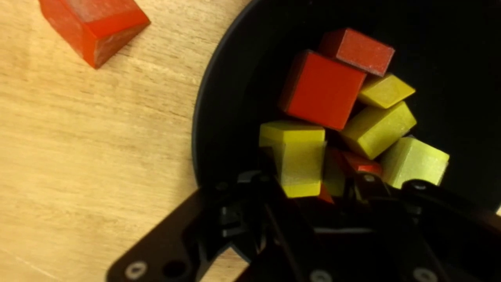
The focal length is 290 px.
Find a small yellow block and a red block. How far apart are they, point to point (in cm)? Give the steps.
Small yellow block: at (413, 161), depth ≈ 16.7 cm
Red block: at (348, 46), depth ≈ 15.0 cm
Difference across the image ≈ 7.5 cm
Depth difference = 16.7 - 15.0 = 1.7 cm
Straight-line distance = √(difference across the image² + depth difference²) = √(7.5² + 1.7²) = 7.7 cm
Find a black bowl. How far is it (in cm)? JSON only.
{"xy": [249, 57], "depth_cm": 15.7}
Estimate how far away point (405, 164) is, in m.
0.17
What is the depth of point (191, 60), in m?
0.18
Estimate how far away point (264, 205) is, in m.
0.10
